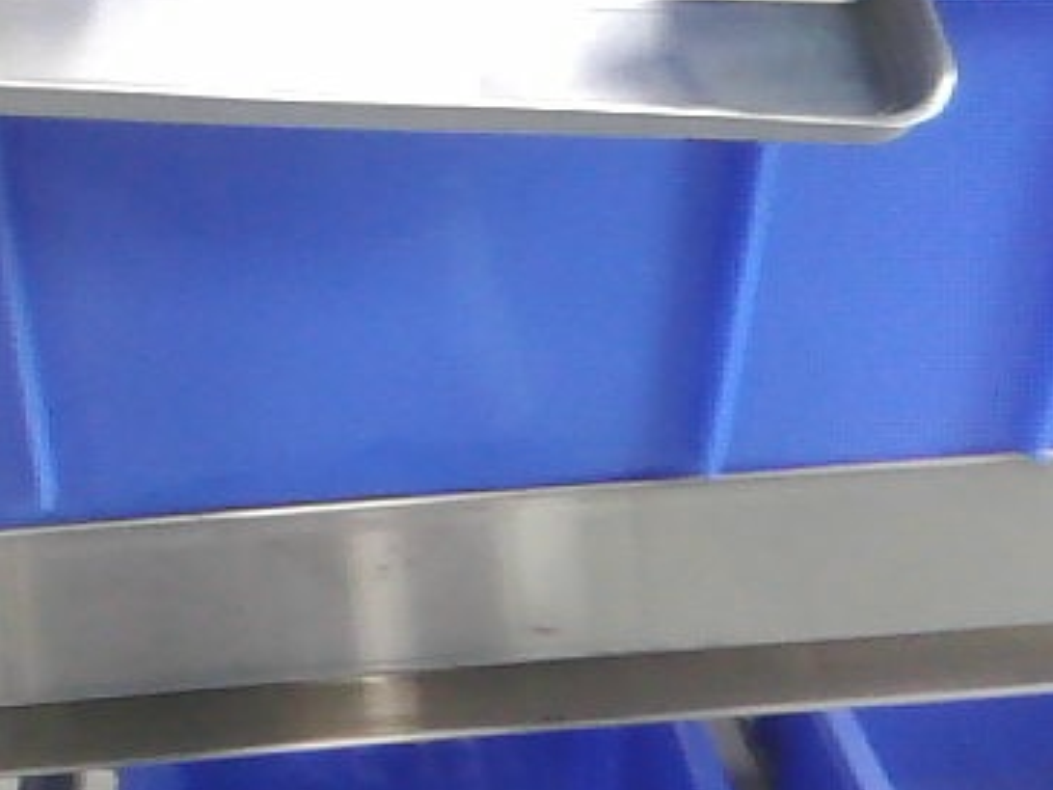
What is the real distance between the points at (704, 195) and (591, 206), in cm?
3.1
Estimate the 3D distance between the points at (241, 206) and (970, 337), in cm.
21.4
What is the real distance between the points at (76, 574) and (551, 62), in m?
0.216
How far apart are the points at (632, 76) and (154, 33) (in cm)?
9.7
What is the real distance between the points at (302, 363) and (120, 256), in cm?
5.7
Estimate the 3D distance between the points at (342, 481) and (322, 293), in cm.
6.5
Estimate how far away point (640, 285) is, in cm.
38.6
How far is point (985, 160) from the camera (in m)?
0.384
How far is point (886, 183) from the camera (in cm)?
38.3
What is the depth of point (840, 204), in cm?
38.3
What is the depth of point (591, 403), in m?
0.406
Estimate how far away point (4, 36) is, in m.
0.286
